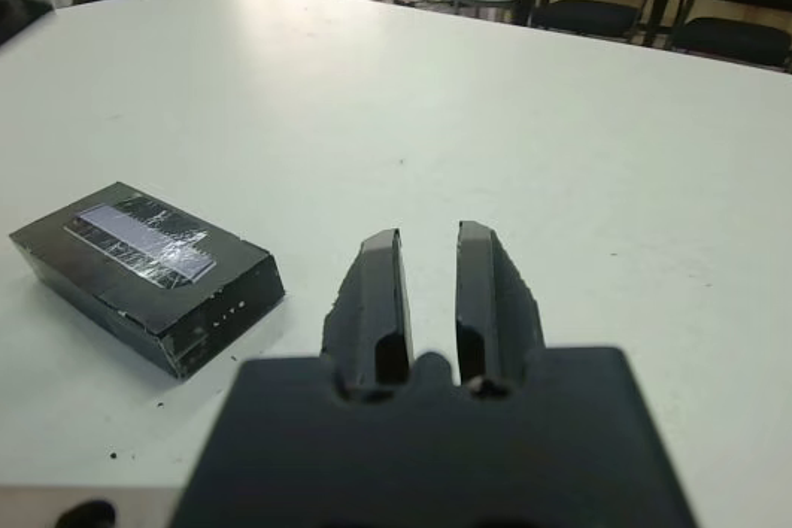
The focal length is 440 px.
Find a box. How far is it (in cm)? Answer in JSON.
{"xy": [176, 285], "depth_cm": 17.7}
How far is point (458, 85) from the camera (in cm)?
42.1
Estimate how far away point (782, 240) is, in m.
0.247
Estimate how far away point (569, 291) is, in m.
0.212
